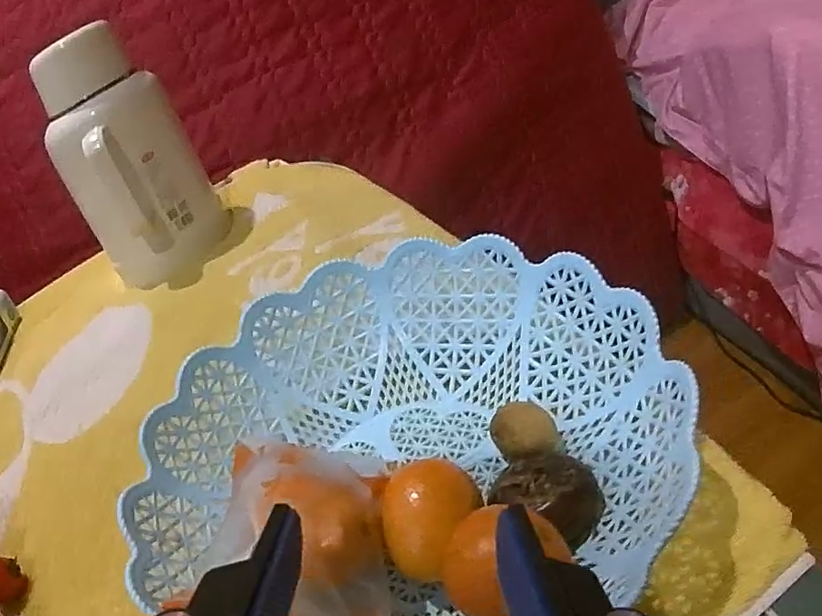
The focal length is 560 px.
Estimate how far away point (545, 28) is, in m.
0.931
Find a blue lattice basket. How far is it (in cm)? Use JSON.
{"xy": [401, 357], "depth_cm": 27.9}
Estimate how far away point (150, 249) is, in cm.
46.0
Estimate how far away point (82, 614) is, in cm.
23.6
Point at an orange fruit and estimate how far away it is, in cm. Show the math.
Location: (427, 496)
Edge pixels: (393, 565), (452, 462)
Size in pixels = sqrt((452 - 393)**2 + (565 - 462)**2) = 119 px
Actual size ~ 4.2 cm
Depth = focal length * actual size / size in pixels = 560 * 4.2 / 119 = 19.8 cm
